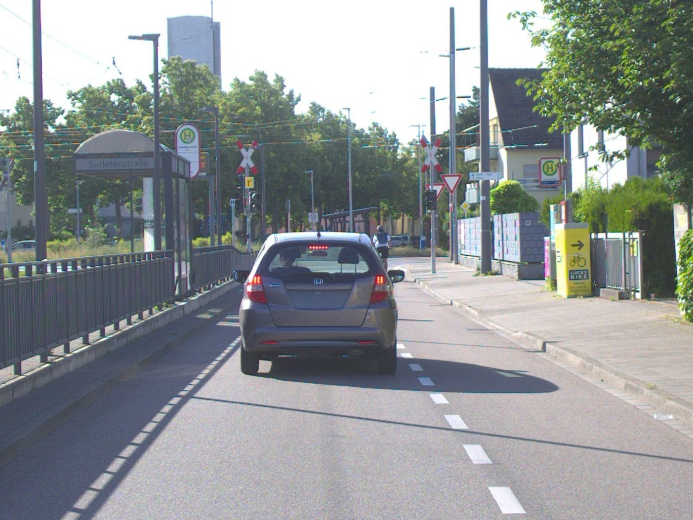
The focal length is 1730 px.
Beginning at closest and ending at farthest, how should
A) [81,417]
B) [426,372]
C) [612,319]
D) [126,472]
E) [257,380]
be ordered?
[126,472], [81,417], [257,380], [426,372], [612,319]

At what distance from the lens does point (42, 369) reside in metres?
16.1

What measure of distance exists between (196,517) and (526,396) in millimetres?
7343

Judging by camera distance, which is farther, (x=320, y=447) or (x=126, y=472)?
(x=320, y=447)

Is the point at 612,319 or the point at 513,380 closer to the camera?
the point at 513,380

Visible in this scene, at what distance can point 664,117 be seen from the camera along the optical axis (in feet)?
82.9

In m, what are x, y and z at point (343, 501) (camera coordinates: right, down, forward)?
(-0.01, 1.36, 9.80)

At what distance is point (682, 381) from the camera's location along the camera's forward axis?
16346 mm

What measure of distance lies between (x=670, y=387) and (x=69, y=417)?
18.6ft

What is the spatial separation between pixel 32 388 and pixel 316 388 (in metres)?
3.53

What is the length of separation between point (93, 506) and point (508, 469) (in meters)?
2.87

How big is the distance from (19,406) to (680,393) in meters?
5.70

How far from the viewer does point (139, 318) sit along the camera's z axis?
22836 millimetres

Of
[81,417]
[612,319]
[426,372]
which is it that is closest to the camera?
[81,417]

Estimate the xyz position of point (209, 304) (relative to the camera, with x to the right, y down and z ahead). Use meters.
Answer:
(-2.60, 0.83, 33.00)

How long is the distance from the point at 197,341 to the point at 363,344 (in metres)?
6.93

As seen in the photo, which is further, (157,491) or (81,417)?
(81,417)

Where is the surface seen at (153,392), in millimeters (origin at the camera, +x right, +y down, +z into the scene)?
(-1813, 1235, 16319)

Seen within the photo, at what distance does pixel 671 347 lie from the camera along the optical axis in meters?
20.7

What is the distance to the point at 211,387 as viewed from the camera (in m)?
16.9

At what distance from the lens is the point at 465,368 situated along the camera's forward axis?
19535mm

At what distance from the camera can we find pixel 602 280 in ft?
115

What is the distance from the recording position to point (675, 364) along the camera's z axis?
18.3m
